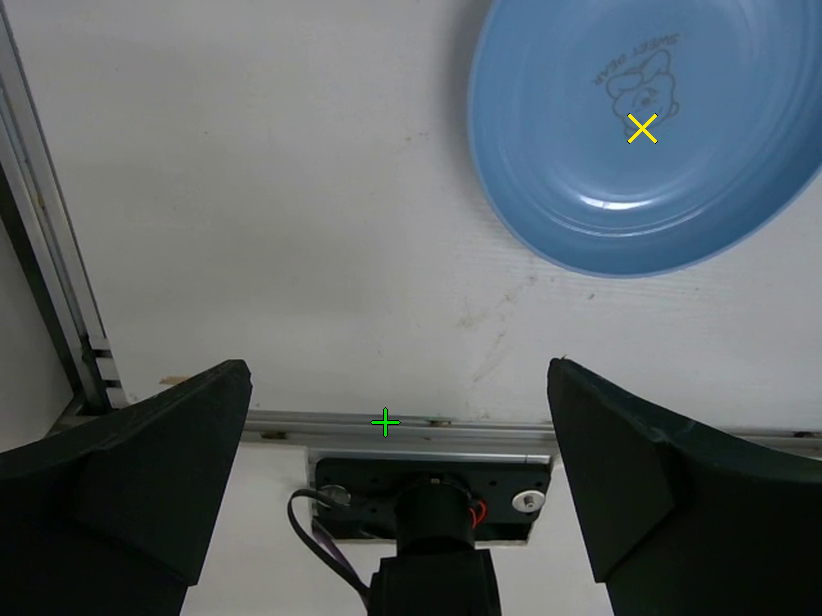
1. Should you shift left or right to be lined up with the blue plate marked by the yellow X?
Right.
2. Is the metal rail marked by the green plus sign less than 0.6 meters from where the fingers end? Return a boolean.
True
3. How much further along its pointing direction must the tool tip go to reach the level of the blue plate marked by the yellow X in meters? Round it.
Around 0.17 meters.
